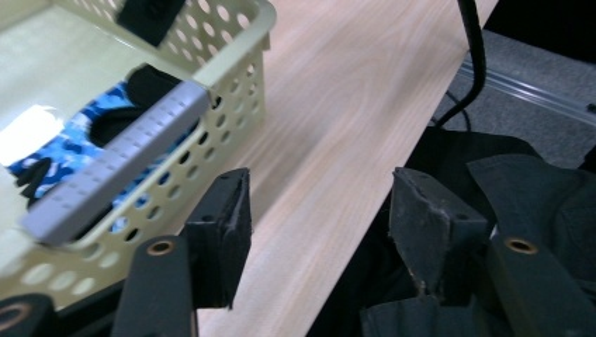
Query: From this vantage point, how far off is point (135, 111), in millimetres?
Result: 195mm
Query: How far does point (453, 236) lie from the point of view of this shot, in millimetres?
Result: 69mm
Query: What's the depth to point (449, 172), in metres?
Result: 0.326m
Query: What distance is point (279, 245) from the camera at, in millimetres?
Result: 178mm
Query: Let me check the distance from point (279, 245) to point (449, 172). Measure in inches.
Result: 9.1in
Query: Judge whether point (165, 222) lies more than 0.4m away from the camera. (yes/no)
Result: No
